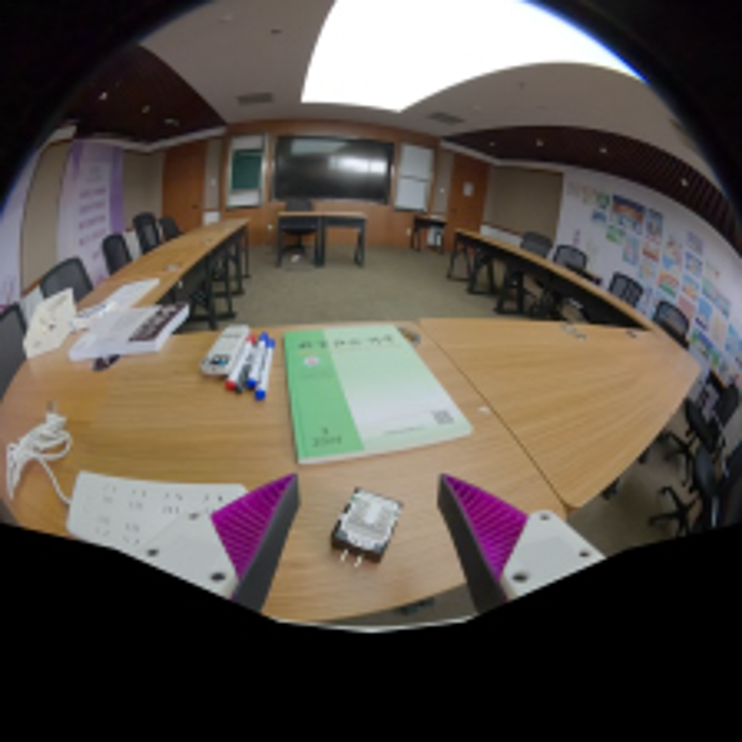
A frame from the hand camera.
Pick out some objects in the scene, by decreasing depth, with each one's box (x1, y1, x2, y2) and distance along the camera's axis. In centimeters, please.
- wooden desk: [411, 215, 447, 255]; 544.2 cm
- large black screen: [275, 136, 394, 202]; 435.3 cm
- black office chair: [275, 199, 318, 265]; 380.7 cm
- black office chair: [497, 232, 553, 315]; 357.6 cm
- wooden desk: [275, 212, 368, 268]; 336.7 cm
- black office chair: [530, 245, 586, 318]; 256.4 cm
- black office chair: [159, 215, 182, 242]; 237.7 cm
- wooden desk: [447, 229, 659, 331]; 205.8 cm
- black office chair: [132, 212, 162, 255]; 181.5 cm
- wooden desk: [421, 318, 699, 510]; 40.2 cm
- white remote control: [202, 325, 248, 374]; 40.0 cm
- wooden desk: [0, 325, 563, 623]; 29.5 cm

